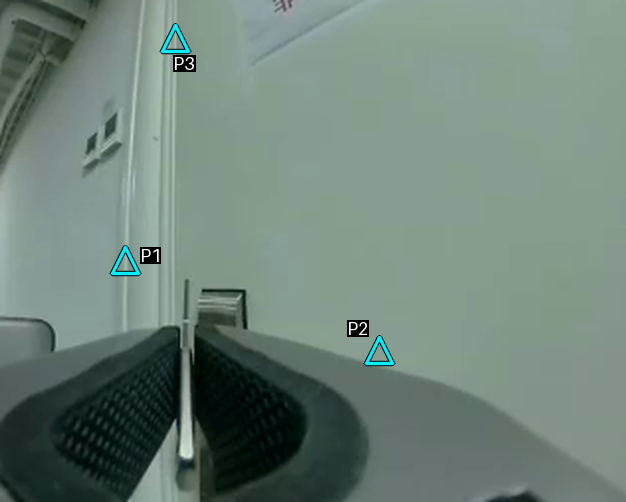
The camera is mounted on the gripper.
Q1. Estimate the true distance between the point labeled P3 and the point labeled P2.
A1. 57.9 centimetres.

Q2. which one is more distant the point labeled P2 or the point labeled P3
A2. The point labeled P3.

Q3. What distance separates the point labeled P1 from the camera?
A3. 40.6 centimetres.

